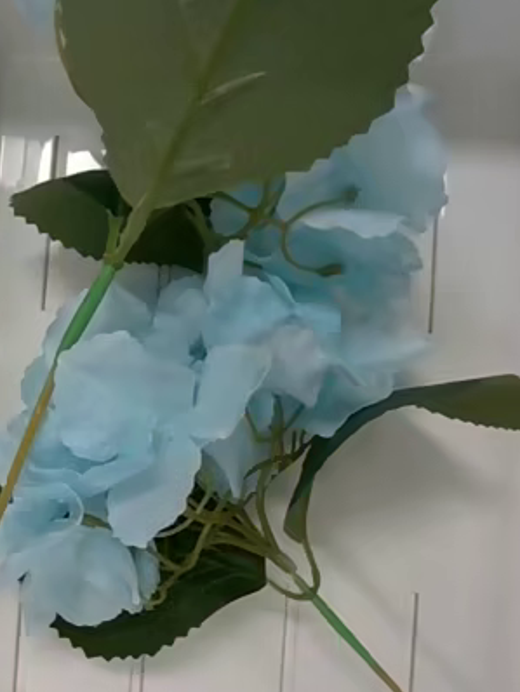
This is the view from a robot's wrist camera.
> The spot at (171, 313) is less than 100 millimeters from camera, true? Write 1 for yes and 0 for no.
0
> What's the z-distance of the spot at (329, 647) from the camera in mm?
264 millimeters
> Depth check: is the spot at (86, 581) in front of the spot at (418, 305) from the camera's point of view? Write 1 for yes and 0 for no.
1
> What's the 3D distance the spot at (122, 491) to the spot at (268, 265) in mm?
95 millimeters
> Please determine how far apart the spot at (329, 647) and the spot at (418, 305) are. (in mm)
142 millimeters
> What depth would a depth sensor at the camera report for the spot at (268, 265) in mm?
234 millimeters
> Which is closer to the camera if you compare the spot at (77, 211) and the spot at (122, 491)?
The spot at (122, 491)
